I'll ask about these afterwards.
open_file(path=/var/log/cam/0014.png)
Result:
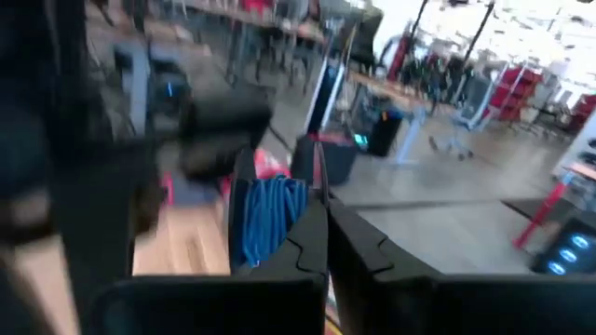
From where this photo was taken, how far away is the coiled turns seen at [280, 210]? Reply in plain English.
Around 0.12 m.

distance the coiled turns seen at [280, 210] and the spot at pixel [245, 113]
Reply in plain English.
Best guess: 0.05 m.

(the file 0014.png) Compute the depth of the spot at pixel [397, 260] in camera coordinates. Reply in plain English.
Estimated at 0.06 m.

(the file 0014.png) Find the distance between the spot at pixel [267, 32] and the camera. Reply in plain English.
It's about 4.40 m away.

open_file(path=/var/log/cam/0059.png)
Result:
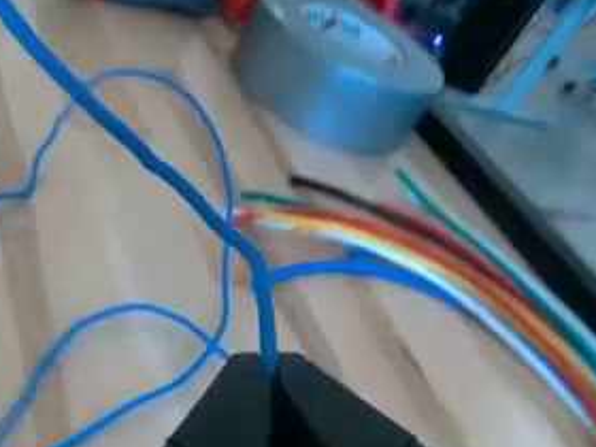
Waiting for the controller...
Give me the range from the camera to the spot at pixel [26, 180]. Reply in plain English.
Depth: 0.28 m.

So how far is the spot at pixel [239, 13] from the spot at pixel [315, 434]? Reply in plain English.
~0.47 m

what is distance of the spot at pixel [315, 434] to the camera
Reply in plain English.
0.08 m.

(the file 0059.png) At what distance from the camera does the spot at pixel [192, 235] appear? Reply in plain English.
The depth is 0.31 m.

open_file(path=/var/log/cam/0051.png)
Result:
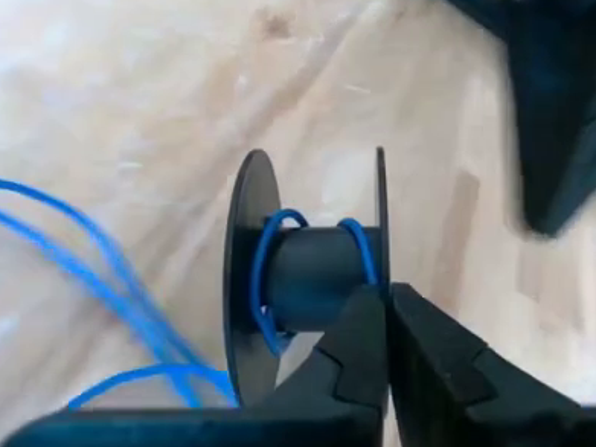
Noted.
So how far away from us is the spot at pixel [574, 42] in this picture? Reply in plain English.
Depth: 0.13 m.

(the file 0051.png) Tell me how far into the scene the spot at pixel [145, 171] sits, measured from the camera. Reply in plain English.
Looks like 0.18 m.

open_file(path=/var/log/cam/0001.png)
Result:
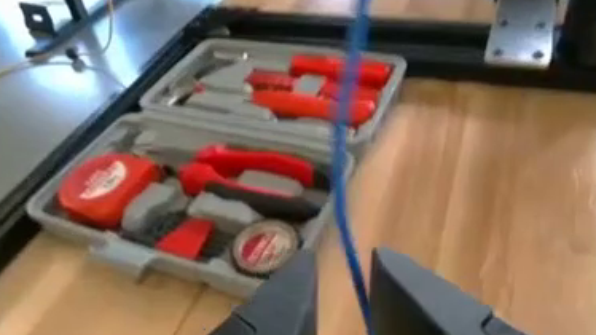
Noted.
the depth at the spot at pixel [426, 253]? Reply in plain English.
0.31 m, roughly.

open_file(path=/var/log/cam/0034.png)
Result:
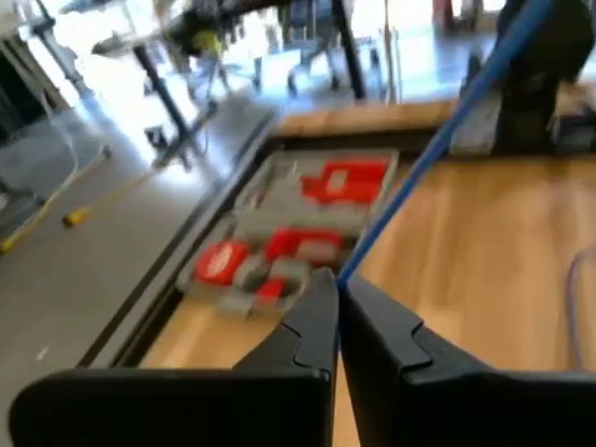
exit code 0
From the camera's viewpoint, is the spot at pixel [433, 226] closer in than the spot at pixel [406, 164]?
Yes.

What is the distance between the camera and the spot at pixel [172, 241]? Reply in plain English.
Close to 1.95 m.

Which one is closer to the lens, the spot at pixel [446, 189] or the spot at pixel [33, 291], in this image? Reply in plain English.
The spot at pixel [446, 189] is closer to the camera.

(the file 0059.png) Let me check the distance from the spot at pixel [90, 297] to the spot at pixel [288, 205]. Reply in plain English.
Best guess: 0.13 m.

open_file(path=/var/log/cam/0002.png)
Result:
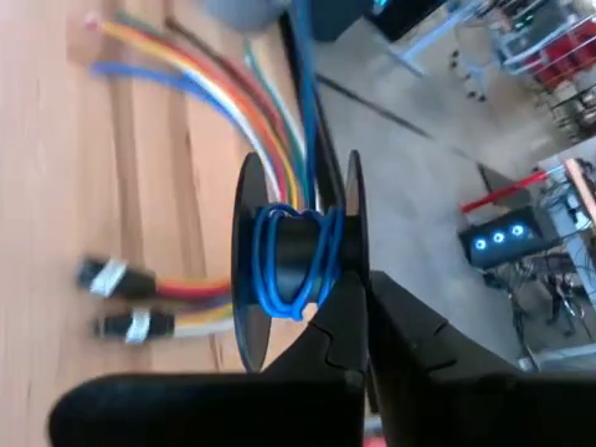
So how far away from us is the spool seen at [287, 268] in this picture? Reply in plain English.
0.12 m or so.

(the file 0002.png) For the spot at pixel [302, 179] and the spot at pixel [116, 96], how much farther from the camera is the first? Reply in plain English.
Approximately 0.09 m.

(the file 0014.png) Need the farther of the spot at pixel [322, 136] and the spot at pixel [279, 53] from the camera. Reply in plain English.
Farther: the spot at pixel [279, 53]

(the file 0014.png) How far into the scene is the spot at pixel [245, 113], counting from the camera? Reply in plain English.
Approximately 0.13 m.

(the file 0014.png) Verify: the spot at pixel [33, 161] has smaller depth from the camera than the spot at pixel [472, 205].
Yes.

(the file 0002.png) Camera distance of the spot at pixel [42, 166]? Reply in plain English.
Depth: 0.24 m.

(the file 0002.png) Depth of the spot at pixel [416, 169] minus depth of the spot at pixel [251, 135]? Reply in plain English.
It's 2.24 m farther away.

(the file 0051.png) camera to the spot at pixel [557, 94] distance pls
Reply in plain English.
The spot at pixel [557, 94] sits about 0.14 m away.

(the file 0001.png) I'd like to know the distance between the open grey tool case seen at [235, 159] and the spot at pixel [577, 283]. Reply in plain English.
That's roughly 0.22 m.

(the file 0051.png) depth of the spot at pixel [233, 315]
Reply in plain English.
0.11 m, roughly.

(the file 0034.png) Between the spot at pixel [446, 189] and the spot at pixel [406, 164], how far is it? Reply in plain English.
Looks like 0.06 m.

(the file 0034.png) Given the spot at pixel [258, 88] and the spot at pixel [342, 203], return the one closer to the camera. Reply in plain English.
Pretty sure it's the spot at pixel [342, 203].

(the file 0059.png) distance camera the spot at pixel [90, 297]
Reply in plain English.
Approximately 0.25 m.

